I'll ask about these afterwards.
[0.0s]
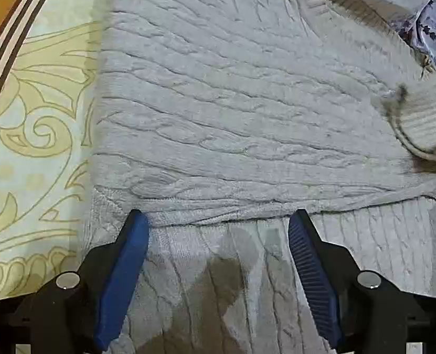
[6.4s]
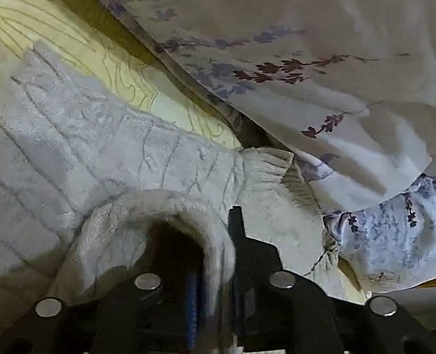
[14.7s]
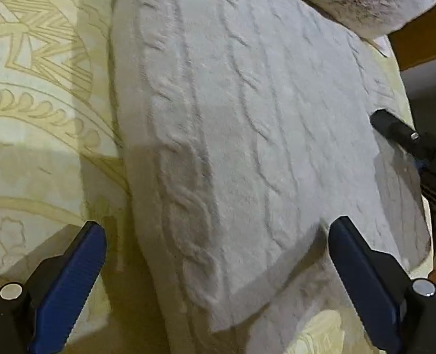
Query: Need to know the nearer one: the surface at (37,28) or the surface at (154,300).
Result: surface at (37,28)
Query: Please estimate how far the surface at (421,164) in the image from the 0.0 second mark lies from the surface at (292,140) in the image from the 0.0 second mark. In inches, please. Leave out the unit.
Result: 5.0
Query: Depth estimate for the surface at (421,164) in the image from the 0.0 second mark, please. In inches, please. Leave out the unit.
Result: 8.3
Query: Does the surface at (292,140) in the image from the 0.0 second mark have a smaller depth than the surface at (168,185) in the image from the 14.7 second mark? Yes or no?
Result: No
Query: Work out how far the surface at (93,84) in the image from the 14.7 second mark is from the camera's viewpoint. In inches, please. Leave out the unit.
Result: 5.0
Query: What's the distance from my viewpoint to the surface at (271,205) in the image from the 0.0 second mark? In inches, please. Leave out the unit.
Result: 5.7
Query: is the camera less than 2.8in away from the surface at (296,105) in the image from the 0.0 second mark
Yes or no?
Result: No
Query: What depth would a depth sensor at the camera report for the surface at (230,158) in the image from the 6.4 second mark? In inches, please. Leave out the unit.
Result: 6.8
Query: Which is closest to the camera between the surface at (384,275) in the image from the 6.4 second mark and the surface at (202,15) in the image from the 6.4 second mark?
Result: surface at (202,15) in the image from the 6.4 second mark
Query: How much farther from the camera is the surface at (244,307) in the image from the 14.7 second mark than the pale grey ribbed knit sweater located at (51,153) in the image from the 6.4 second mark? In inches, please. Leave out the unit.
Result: 0.9
